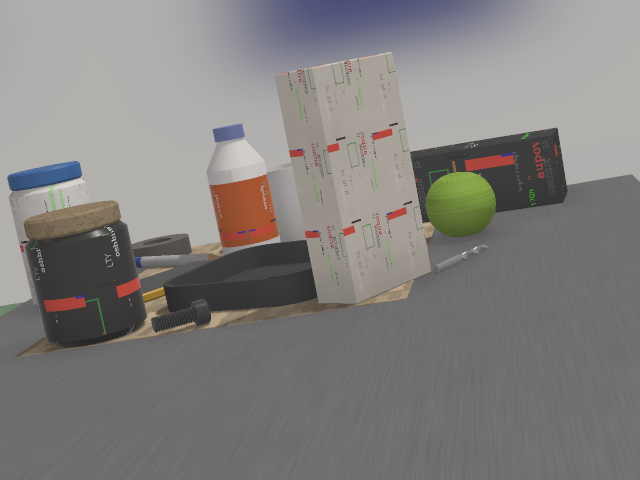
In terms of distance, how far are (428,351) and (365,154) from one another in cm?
21.4

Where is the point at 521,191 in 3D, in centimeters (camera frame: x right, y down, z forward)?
(19.4, -4.7, 109.5)

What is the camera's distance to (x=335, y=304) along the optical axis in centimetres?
83.1

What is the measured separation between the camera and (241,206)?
109.9 cm

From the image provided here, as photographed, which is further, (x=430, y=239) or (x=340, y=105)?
(x=430, y=239)

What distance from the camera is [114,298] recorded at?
85.4 centimetres

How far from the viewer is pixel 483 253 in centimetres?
91.9

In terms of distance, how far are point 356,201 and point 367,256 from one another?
0.135ft

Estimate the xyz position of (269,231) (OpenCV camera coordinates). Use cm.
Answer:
(-4.9, -0.8, 111.2)

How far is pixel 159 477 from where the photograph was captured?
1.747 feet

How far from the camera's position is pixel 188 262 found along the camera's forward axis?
3.727 feet

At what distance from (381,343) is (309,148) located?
0.583 ft

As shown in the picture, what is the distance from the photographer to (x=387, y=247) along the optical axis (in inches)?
33.19

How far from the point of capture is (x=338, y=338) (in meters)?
0.731

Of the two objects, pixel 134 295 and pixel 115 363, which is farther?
pixel 134 295

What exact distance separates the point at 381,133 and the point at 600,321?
255 millimetres

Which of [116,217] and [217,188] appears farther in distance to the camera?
[217,188]
